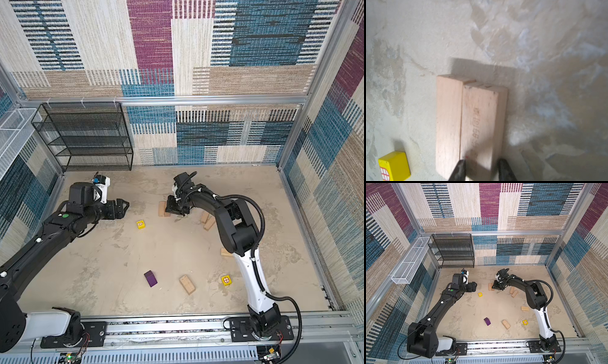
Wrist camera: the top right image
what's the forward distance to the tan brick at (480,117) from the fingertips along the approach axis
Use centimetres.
0.7
